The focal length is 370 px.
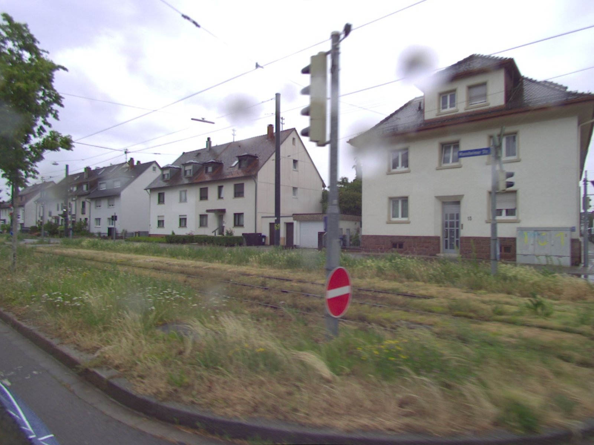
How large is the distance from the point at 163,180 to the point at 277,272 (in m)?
37.5

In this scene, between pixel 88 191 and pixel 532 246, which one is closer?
pixel 532 246

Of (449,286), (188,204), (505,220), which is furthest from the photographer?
(188,204)

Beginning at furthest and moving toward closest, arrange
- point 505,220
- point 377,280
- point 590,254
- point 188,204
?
point 188,204 > point 505,220 > point 590,254 > point 377,280

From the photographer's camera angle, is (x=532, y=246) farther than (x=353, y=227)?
No

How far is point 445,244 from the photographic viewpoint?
774 inches

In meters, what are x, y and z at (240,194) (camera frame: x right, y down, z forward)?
(-5.46, -2.67, 36.11)

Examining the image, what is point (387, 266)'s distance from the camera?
1177 centimetres

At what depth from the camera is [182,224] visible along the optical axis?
42.7 m

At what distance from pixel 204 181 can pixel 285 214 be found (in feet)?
30.8

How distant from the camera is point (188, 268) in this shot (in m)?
13.7

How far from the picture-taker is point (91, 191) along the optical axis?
6043 cm

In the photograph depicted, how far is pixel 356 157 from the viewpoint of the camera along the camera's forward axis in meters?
69.5

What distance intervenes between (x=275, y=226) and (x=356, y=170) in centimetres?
3994

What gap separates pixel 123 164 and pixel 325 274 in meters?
61.1

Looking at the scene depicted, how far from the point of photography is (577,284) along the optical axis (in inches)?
322

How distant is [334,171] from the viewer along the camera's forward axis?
4462 mm

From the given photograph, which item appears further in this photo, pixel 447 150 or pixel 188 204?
pixel 188 204

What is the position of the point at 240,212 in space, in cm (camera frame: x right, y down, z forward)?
(-538, -92, 3551)

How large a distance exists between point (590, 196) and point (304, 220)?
17782 millimetres

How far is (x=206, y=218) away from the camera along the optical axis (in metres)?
39.5

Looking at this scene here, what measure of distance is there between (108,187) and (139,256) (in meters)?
42.1

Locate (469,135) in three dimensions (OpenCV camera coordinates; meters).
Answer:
(8.76, -4.29, 18.48)
